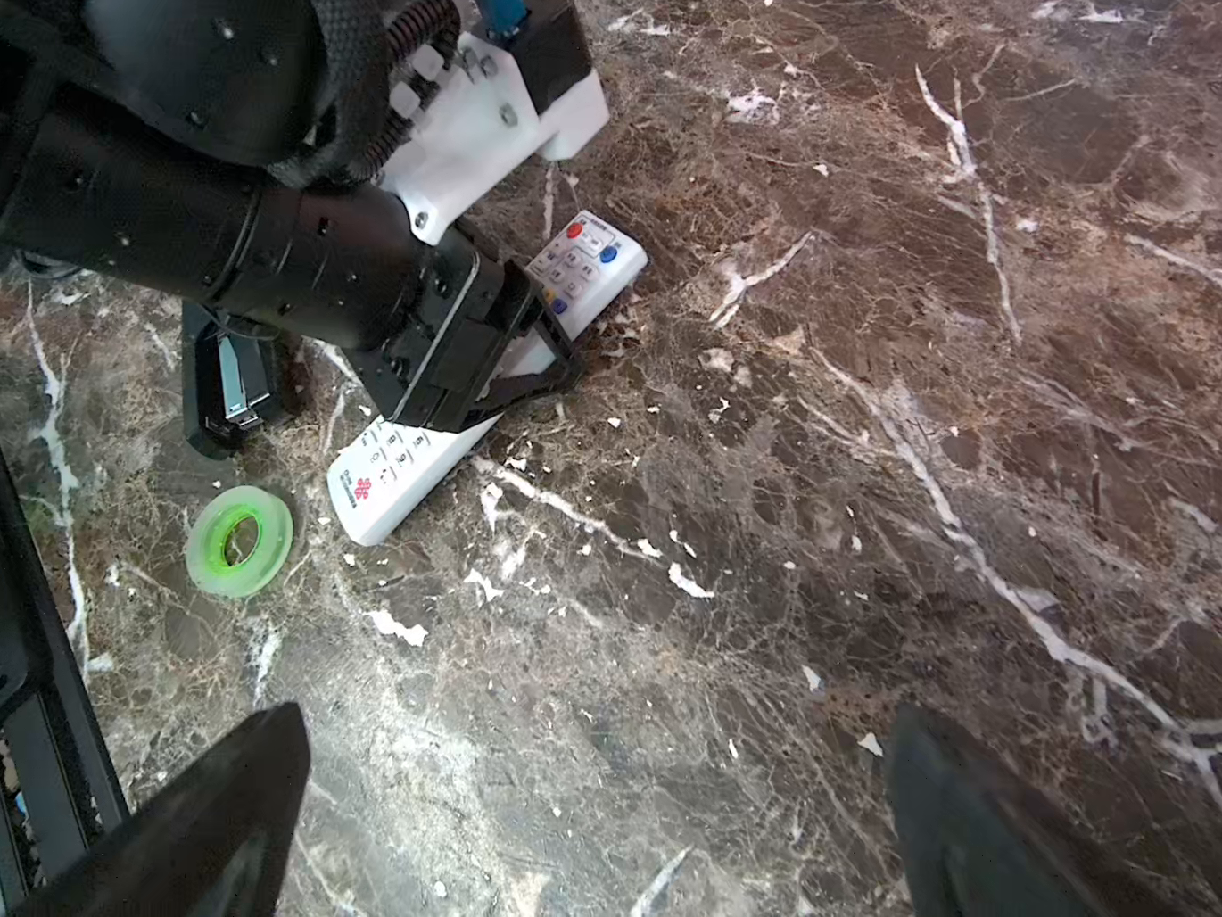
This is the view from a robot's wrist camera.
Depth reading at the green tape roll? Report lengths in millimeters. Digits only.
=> 313
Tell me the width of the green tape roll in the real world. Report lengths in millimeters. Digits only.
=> 53
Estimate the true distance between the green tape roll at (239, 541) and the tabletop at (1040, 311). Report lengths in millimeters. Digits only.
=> 406
